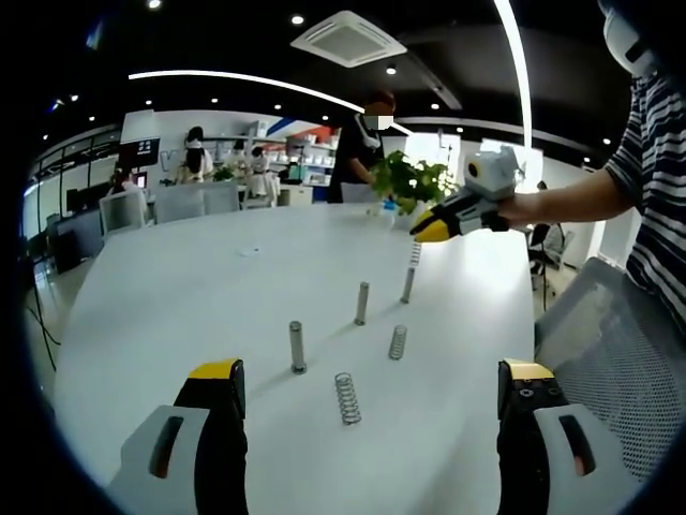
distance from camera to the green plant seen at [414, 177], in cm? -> about 82.8 cm
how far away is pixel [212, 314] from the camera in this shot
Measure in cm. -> about 25.6 cm
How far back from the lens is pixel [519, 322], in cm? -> about 32.3 cm
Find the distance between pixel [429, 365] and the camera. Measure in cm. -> about 23.1 cm
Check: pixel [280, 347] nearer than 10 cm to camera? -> no
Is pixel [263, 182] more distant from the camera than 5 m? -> no
